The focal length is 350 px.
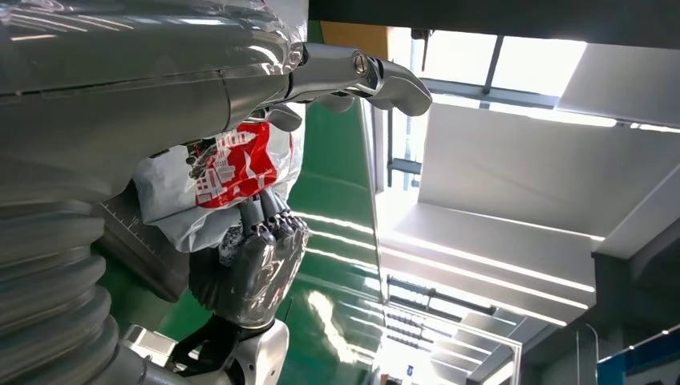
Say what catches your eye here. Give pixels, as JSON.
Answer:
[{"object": "bag", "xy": [216, 173]}]

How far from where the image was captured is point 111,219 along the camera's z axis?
246 millimetres
